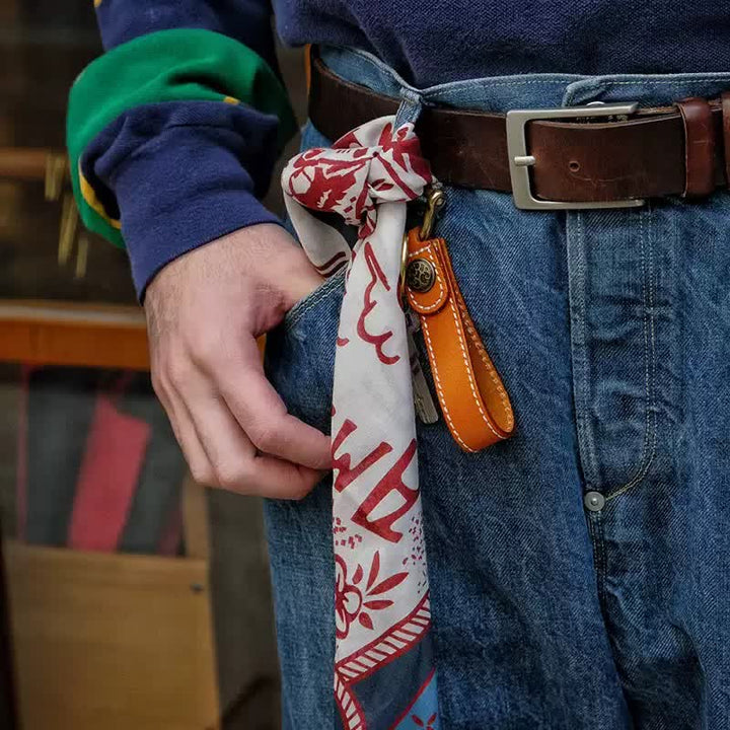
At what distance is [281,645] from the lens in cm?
85

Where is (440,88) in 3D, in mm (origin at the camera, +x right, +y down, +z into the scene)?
(48, -175, 689)

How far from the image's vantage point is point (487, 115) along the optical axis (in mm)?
668

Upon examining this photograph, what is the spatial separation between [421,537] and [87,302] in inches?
41.1

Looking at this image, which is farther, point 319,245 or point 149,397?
point 149,397

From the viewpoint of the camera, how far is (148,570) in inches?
65.4

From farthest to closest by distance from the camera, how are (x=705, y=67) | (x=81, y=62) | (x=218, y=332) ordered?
(x=81, y=62) → (x=218, y=332) → (x=705, y=67)

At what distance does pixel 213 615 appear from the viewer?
5.51ft

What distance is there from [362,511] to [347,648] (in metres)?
0.09

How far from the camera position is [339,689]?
73cm

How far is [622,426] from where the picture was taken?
0.67 metres

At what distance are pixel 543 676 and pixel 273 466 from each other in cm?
24

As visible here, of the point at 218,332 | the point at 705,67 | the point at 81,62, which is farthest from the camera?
the point at 81,62

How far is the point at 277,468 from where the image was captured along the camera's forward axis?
0.75 metres

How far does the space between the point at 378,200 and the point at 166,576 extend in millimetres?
1096

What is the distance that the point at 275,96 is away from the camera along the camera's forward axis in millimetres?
951

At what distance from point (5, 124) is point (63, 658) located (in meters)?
0.84

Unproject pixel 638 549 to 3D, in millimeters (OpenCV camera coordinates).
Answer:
(171, 115, 683)

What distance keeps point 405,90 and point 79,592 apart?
123cm

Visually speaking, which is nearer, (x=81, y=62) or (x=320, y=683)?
(x=320, y=683)

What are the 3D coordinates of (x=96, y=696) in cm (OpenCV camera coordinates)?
(-43, 53, 174)

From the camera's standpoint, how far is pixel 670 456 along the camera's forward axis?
2.17 feet

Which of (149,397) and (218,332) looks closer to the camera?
(218,332)
